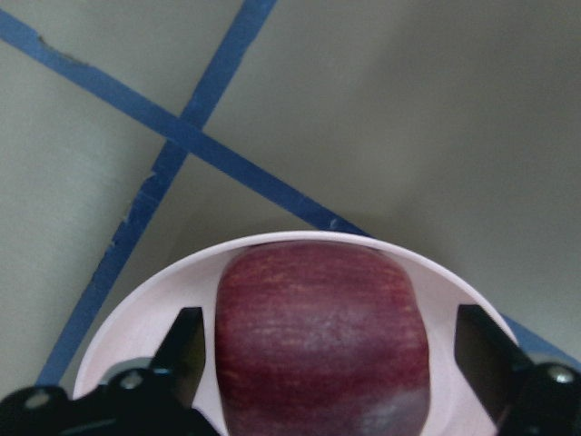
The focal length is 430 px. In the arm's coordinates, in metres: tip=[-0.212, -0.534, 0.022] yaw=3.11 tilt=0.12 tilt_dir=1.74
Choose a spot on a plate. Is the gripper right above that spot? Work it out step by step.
Plate: at (137, 319)
Going straight down, the gripper lands at: (328, 319)
Gap right in the image: about -0.076 m
Gap up in the image: about -0.005 m
Image right, in the arm's axes = (cos(yaw), sin(yaw)) = (cos(3.11), sin(3.11)) = (-1.000, 0.032)
Image up, in the arm's axes = (-sin(yaw), cos(yaw)) = (-0.032, -1.000)
Move = gap right * image right + gap up * image up = -0.076 * (-1.000, 0.032) + (-0.005) * (-0.032, -1.000) = (0.076, 0.003) m
Target = tip + move = (-0.212, -0.534) + (0.076, 0.003) = (-0.136, -0.531) m
Length of the move = sqrt(0.076^2 + 0.003^2) = 0.076 m
Lined up (within 0.02 m)? 0.076 >= 0.02, so no
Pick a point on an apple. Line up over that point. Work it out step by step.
Apple: at (322, 341)
Going straight down, the gripper lands at: (328, 319)
Gap right in the image: about -0.004 m
Gap up in the image: about 0.016 m (as if seen from straight overhead; perspective puts the point's pixel below the landing spot)
Image right, in the arm's axes = (cos(yaw), sin(yaw)) = (cos(3.11), sin(3.11)) = (-1.000, 0.032)
Image up, in the arm's axes = (-sin(yaw), cos(yaw)) = (-0.032, -1.000)
Move = gap right * image right + gap up * image up = -0.004 * (-1.000, 0.032) + 0.016 * (-0.032, -1.000) = (0.003, -0.016) m
Target = tip + move = (-0.212, -0.534) + (0.003, -0.016) = (-0.209, -0.550) m
Length of the move = sqrt(0.003^2 + (-0.016)^2) = 0.016 m
Lined up to begin with (within 0.02 m)? 0.016 < 0.02, so yes
